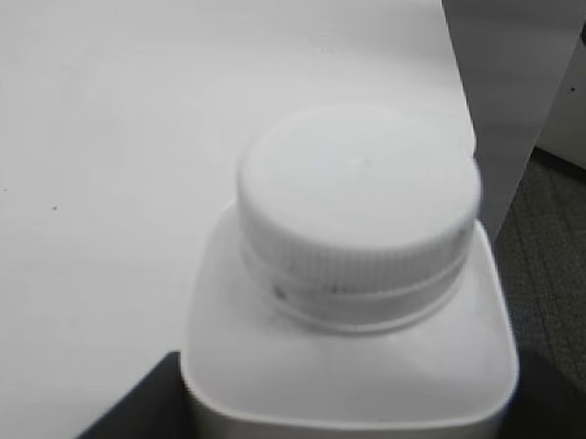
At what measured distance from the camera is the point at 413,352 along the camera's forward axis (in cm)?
10.2

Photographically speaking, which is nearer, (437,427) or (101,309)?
(437,427)

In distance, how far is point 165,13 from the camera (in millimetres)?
379

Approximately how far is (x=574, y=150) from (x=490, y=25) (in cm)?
79.4

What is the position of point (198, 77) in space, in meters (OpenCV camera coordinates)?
(-0.049, -0.074, 0.334)

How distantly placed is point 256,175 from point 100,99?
238 millimetres

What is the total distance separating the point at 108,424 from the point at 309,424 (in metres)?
0.030

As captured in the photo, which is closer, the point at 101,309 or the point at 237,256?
the point at 237,256

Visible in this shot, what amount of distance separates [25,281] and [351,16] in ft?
0.836

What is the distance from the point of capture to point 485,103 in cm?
63.4

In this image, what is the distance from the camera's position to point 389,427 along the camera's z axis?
10.0 cm

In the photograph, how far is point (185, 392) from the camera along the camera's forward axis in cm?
10.9

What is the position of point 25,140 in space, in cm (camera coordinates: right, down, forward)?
(-11.6, -3.4, 28.8)

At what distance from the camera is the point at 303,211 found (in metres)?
0.095

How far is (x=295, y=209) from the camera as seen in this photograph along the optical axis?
95 mm

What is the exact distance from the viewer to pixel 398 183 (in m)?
0.100

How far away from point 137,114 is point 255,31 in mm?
102

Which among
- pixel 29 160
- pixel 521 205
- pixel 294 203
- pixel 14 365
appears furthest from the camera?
pixel 521 205

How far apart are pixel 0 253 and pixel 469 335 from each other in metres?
0.192

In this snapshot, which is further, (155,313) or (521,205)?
(521,205)

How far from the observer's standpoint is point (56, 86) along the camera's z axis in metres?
0.319

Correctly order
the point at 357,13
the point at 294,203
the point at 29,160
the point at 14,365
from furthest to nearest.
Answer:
the point at 357,13 → the point at 29,160 → the point at 14,365 → the point at 294,203

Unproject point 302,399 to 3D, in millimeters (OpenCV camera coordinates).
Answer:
(1, 28, 101)
